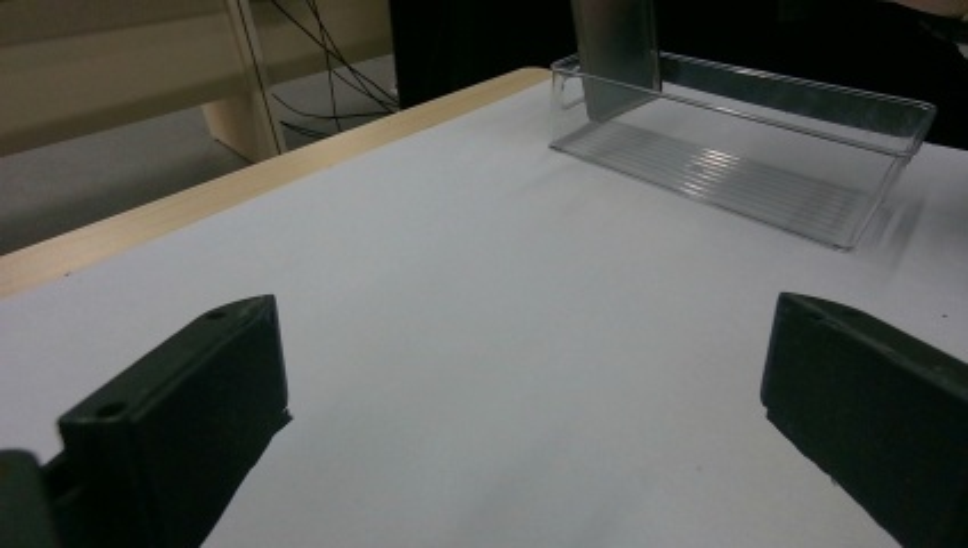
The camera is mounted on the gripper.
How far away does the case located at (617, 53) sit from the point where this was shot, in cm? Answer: 43.0cm
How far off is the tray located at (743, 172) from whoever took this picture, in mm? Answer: 394mm
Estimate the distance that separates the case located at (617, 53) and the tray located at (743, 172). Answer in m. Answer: 0.148m
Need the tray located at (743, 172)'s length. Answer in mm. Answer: 252mm
